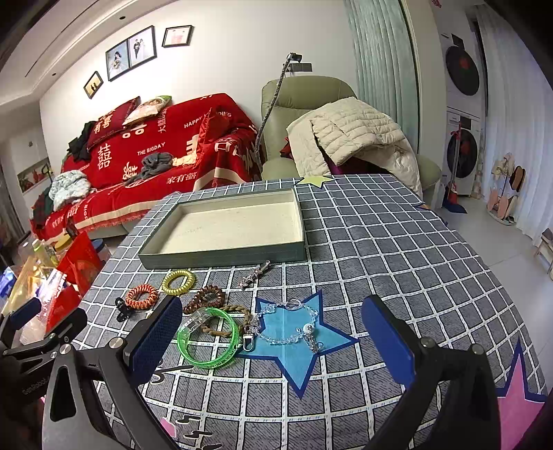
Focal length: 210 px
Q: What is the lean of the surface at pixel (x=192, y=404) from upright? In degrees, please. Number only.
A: 90
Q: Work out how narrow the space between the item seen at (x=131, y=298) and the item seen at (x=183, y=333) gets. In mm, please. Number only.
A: 84
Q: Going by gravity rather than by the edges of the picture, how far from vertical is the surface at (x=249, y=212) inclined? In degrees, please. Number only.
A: 89
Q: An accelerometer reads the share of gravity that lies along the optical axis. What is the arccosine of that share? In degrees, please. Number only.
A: 59
